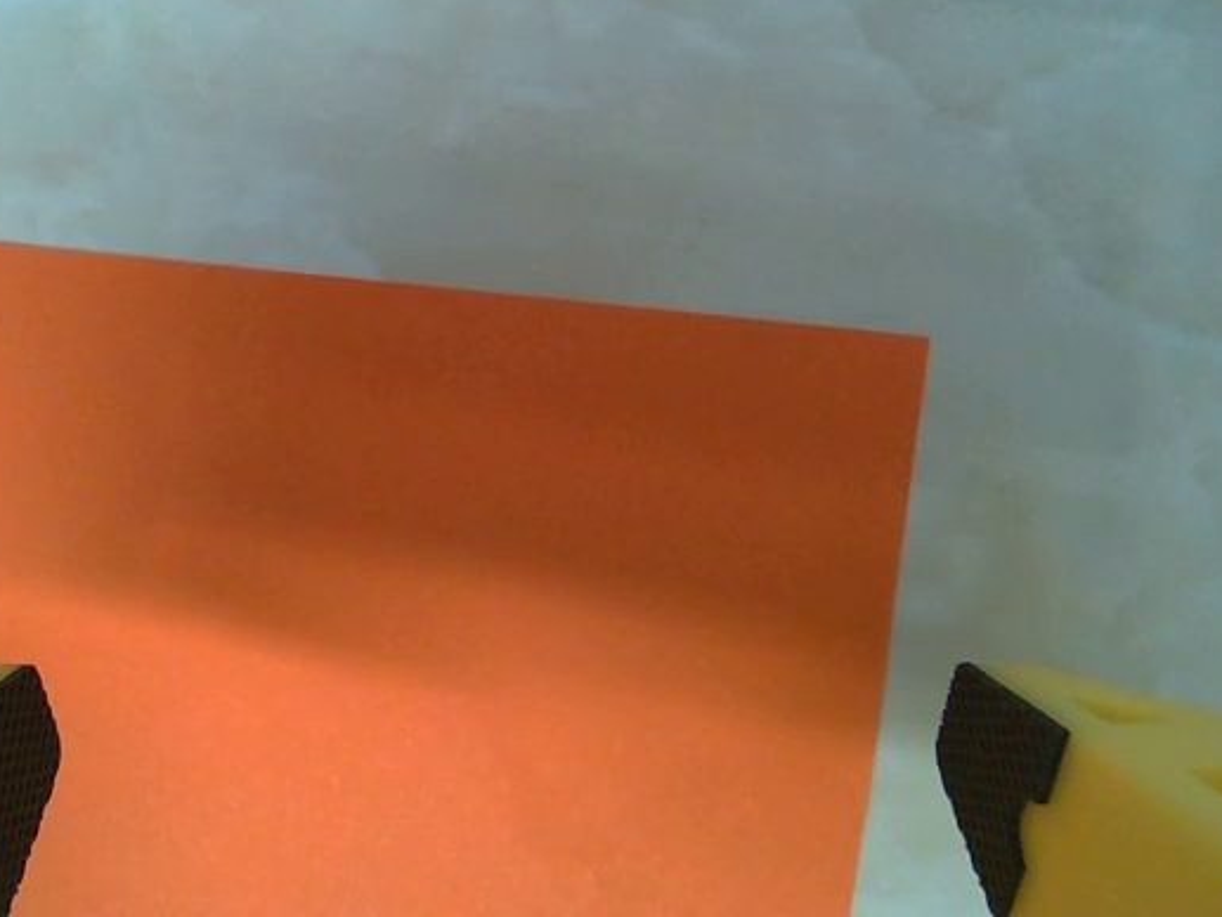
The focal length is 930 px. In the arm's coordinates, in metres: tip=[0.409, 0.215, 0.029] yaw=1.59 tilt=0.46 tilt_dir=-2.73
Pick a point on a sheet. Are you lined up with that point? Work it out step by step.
Sheet: at (329, 584)
Spot straight below the gripper: (528, 648)
Gap right in the image ~ -0.025 m
Gap up in the image ~ 0.006 m
Image right, in the arm's axes = (cos(yaw), sin(yaw)) = (cos(1.59), sin(1.59)) = (-0.019, 1.000)
Image up, in the arm's axes = (-sin(yaw), cos(yaw)) = (-1.000, -0.019)
Move = gap right * image right + gap up * image up = -0.025 * (-0.019, 1.000) + 0.006 * (-1.000, -0.019) = (-0.006, -0.025) m
Target = tip + move = (0.409, 0.215) + (-0.006, -0.025) = (0.403, 0.190) m
Length of the move = sqrt((-0.006)**2 + (-0.025)**2) = 0.026 m
Lined up (within 0.02 m)? 0.026 >= 0.02, so no
